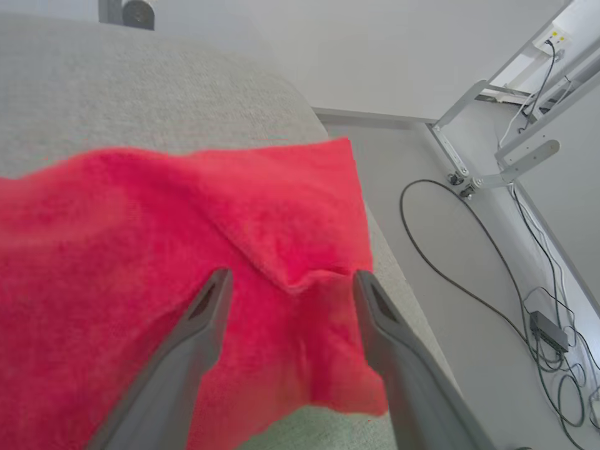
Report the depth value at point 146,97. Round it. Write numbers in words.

twenty-one centimetres

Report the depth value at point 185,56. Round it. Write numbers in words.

twenty-seven centimetres

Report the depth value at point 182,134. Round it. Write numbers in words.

twenty-one centimetres

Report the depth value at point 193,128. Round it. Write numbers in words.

twenty-one centimetres

